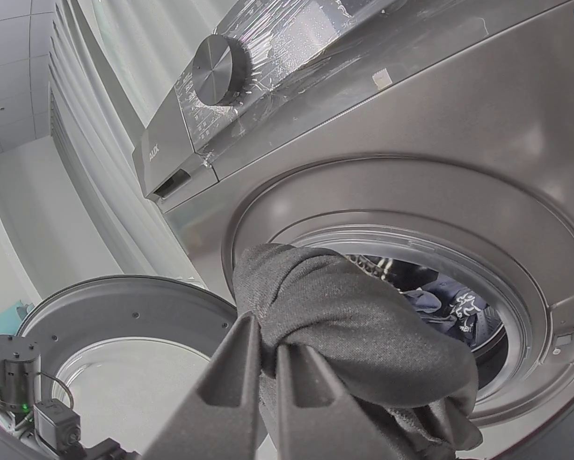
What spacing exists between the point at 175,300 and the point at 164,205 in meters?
0.155

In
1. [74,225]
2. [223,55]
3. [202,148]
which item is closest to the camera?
[223,55]

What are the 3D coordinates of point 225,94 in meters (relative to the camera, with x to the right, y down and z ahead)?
(-0.047, -0.103, 0.164)

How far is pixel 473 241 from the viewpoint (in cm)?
16.1

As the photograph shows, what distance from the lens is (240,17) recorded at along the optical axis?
143mm

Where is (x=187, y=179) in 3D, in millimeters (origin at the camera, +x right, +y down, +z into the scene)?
(-127, -62, 290)

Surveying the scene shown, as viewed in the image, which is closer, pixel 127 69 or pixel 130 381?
pixel 130 381

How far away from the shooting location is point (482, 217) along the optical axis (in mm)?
146

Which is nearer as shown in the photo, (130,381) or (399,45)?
(399,45)

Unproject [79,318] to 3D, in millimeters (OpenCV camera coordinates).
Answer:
(-278, 136, 262)

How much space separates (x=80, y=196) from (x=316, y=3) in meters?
4.543

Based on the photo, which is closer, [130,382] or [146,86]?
[130,382]

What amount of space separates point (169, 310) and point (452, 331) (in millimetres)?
489

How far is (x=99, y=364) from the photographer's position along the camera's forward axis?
0.274m

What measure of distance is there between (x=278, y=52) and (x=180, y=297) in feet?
1.067

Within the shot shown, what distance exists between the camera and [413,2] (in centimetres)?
8.6

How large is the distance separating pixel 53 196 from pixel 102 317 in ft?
14.272

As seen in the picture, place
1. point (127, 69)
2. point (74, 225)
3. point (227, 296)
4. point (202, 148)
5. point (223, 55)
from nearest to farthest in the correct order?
1. point (223, 55)
2. point (202, 148)
3. point (227, 296)
4. point (127, 69)
5. point (74, 225)

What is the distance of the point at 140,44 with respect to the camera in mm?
867

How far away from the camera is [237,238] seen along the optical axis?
1.022ft

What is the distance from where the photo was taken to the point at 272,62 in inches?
5.72

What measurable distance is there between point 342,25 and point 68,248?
4.441 metres

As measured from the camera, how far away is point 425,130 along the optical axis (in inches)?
5.13
